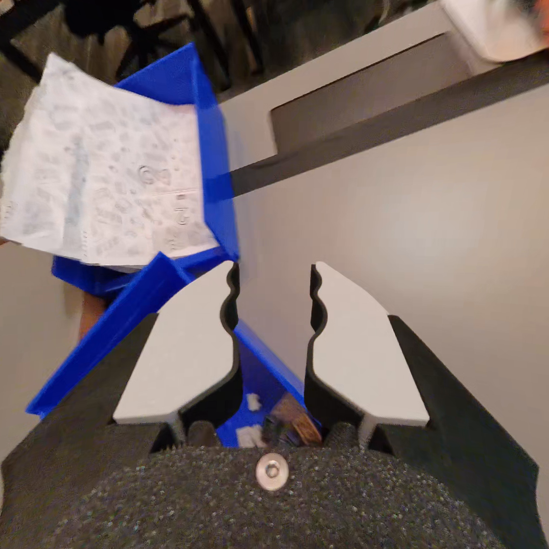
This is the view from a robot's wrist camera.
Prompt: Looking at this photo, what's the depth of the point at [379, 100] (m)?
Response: 0.366m

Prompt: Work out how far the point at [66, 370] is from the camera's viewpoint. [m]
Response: 0.275m

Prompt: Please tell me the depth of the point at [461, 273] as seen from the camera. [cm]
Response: 26.7cm

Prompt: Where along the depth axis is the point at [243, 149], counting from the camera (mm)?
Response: 425mm

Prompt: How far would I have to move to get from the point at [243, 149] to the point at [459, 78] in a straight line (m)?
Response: 0.291m

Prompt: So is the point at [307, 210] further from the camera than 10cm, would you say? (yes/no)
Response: yes

